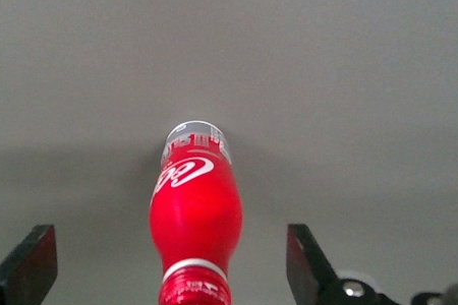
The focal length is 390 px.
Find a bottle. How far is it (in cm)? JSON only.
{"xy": [194, 254], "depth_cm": 16.6}
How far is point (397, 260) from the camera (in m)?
0.346
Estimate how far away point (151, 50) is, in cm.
30.2
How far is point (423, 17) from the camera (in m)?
0.299
